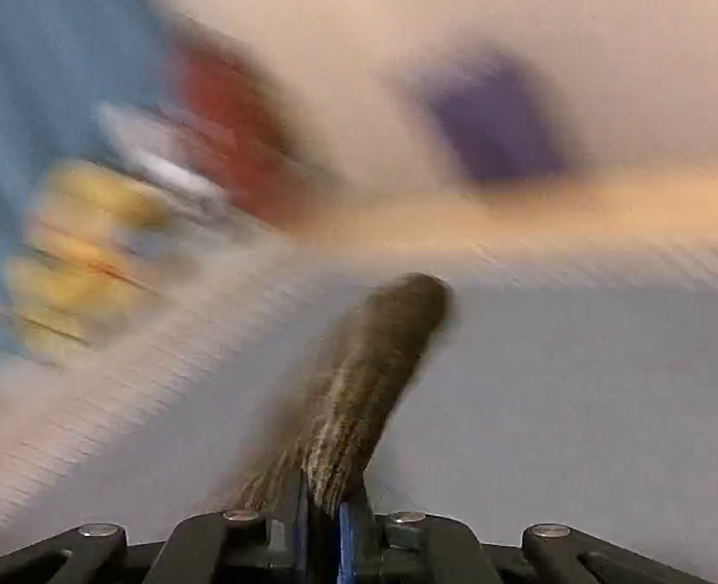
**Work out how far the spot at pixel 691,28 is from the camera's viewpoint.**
781 millimetres

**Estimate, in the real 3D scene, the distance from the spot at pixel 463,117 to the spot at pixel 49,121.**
1223 millimetres

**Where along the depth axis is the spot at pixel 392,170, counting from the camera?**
1358 millimetres

